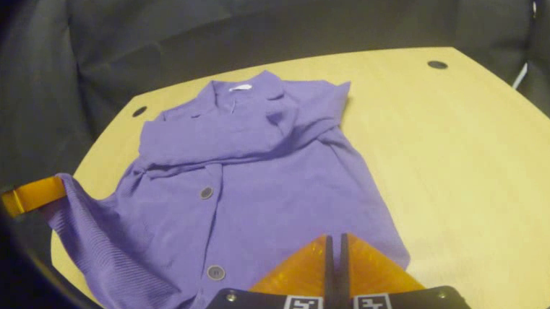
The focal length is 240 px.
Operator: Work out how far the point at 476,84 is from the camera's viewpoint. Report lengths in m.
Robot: 0.320
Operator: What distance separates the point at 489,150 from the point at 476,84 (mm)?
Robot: 225
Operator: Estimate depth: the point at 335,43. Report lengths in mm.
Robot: 543
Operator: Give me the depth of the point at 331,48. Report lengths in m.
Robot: 0.557
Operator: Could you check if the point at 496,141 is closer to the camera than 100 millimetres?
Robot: Nope
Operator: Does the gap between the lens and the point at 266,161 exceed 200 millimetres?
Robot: Yep
